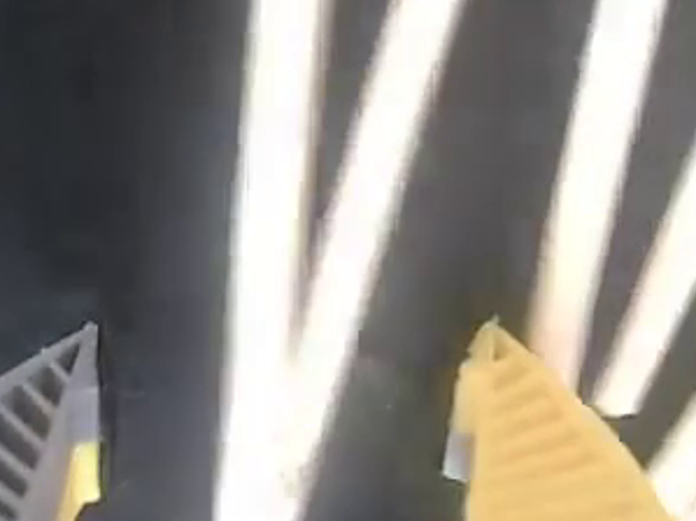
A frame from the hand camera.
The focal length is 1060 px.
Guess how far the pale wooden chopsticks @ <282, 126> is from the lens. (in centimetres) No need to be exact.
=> 13 centimetres
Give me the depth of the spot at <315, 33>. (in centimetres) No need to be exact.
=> 12 centimetres
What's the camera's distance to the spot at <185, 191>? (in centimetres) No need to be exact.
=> 13 centimetres
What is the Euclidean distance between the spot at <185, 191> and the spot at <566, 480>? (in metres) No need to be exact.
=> 0.06 metres
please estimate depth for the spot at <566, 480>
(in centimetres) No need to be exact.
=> 10 centimetres
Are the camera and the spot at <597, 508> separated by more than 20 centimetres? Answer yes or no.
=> No
